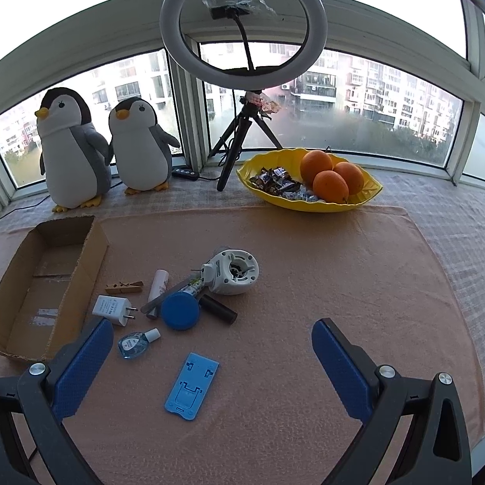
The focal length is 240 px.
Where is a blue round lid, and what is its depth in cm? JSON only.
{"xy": [179, 308], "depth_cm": 29.6}
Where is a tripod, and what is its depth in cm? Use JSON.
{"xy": [239, 125], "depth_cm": 42.8}
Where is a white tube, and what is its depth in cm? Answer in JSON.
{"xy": [161, 277], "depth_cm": 33.4}
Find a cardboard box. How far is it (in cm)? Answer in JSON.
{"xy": [38, 308], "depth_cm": 32.2}
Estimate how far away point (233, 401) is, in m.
0.227
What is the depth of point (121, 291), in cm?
33.9
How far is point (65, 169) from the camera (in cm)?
45.1
